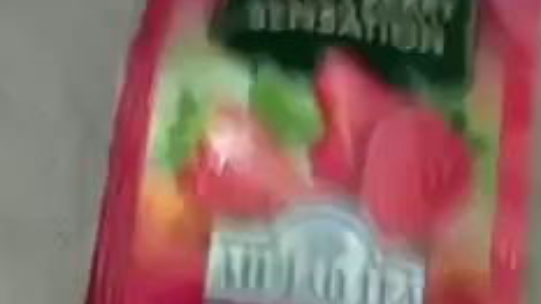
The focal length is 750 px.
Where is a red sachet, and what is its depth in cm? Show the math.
Position in the image: (312, 216)
Edges: (120, 106), (529, 167)
Size in pixels = √((529 - 120)² + (167 - 106)²) = 414 px
True size ≈ 6.1 cm
Distance = focal length × true size / size in pixels = 750 × 6.1 / 414 = 11.1 cm
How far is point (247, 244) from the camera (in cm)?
10.3
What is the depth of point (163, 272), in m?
0.102
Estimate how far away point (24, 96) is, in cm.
12.0
